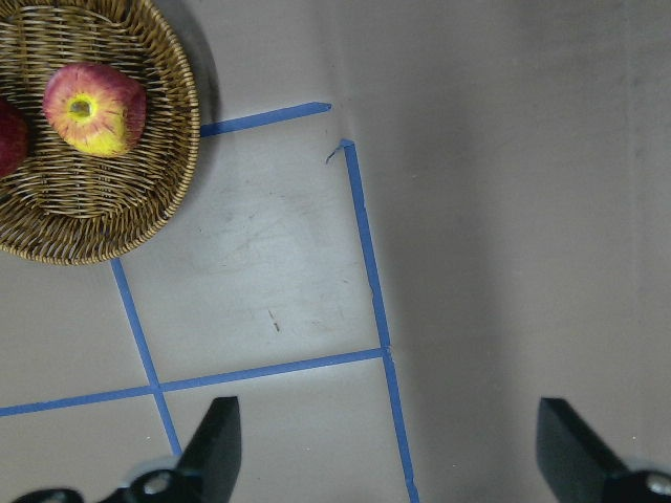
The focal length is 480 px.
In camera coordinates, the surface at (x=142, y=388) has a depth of 48 centimetres.
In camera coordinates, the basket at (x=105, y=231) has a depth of 43 centimetres.
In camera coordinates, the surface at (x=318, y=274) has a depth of 45 centimetres.
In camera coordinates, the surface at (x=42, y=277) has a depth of 45 centimetres.
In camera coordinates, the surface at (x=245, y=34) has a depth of 40 centimetres.
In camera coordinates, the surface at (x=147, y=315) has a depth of 46 centimetres.
